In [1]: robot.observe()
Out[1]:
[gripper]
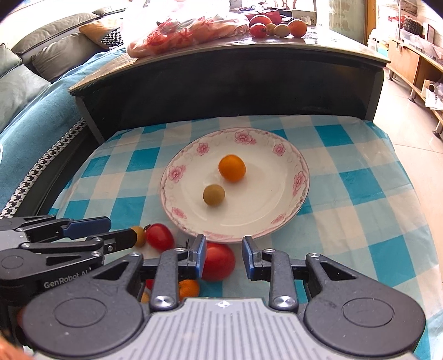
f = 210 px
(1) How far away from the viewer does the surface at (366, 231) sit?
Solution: 19.5 cm
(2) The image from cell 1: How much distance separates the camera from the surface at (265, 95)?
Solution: 32.9 cm
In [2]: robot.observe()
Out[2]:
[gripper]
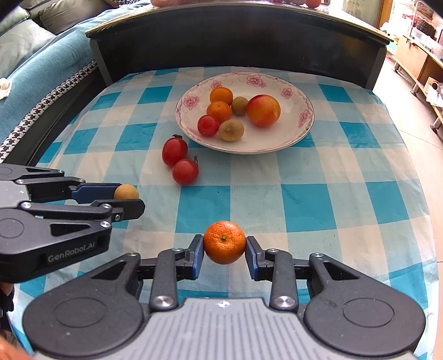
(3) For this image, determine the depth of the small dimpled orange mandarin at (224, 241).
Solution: 12.9 cm
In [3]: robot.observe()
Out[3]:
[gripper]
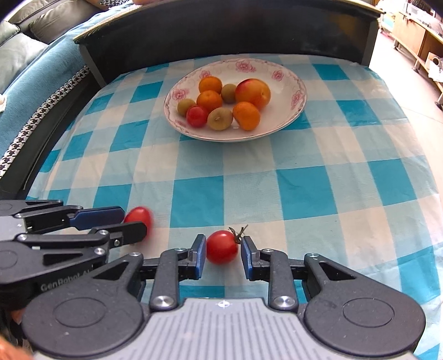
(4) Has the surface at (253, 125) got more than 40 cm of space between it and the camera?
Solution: nope
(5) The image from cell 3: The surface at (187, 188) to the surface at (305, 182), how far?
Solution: 12.5 cm
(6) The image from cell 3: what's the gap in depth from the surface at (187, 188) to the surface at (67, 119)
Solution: 16.6 cm
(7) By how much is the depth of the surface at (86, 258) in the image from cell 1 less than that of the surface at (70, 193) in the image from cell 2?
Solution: 2.2 cm
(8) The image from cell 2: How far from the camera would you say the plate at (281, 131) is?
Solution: 25.3 cm
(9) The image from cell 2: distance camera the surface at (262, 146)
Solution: 23.9 cm
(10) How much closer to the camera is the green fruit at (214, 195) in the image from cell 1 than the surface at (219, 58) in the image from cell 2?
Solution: 11.3 cm
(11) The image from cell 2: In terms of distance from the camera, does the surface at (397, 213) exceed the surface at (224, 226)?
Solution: yep
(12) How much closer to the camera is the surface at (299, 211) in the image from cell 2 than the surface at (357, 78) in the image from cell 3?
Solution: 5.8 cm
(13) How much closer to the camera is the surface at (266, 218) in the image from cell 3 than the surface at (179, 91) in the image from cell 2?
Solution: 14.5 cm
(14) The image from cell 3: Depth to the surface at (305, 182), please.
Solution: 19.8 cm
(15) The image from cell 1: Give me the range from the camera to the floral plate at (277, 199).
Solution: 24.1 cm
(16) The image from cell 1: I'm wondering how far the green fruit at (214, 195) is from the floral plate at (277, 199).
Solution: 7.6 cm
